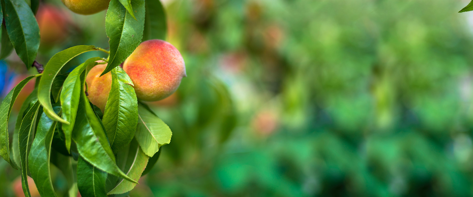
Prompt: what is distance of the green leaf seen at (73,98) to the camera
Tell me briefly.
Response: Approximately 15.8 in.

